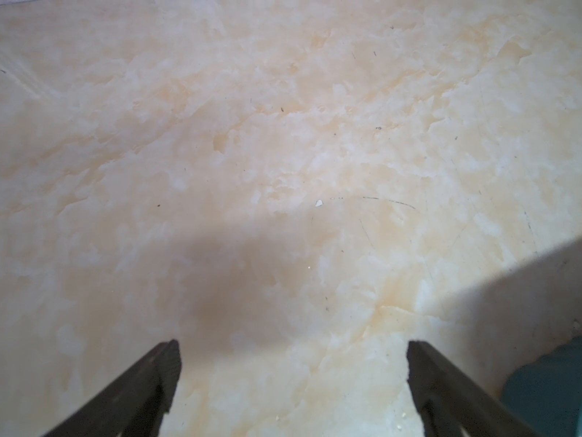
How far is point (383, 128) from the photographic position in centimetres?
24.5

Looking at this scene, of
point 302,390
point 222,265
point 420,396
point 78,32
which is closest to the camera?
point 420,396

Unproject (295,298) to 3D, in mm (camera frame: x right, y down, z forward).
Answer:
(3, 59, 193)

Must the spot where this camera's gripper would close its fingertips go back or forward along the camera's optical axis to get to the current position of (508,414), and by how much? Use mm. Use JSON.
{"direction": "back", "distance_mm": 34}

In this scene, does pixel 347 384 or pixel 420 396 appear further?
pixel 347 384

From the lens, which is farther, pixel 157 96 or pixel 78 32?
pixel 78 32

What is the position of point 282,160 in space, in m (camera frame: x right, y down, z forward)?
(-0.008, -0.051, 0.230)

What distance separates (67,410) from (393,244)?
0.263m

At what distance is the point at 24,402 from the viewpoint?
0.548ft

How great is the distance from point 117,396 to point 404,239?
0.676ft

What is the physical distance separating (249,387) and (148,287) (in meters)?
0.104

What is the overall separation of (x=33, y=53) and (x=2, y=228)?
18.9cm

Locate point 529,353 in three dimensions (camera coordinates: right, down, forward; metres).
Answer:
(0.180, 0.096, 0.187)

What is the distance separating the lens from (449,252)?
209mm

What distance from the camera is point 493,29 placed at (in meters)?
0.294

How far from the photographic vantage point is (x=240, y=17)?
287mm

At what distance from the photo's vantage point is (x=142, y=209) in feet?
0.694

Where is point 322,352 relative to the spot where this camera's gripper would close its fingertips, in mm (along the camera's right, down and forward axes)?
(24, 43, 86)

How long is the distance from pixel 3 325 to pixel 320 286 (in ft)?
0.781

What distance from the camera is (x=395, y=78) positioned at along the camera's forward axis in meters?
0.265

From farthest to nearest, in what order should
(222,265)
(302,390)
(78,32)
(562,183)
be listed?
(78,32) → (562,183) → (222,265) → (302,390)

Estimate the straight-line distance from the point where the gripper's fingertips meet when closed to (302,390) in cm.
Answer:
10.2

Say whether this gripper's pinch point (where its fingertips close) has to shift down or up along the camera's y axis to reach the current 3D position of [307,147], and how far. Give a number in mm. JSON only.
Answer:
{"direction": "up", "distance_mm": 113}

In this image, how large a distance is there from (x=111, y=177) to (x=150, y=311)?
12.0 centimetres

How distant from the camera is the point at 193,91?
0.251 metres

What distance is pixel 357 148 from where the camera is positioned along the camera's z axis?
0.776ft
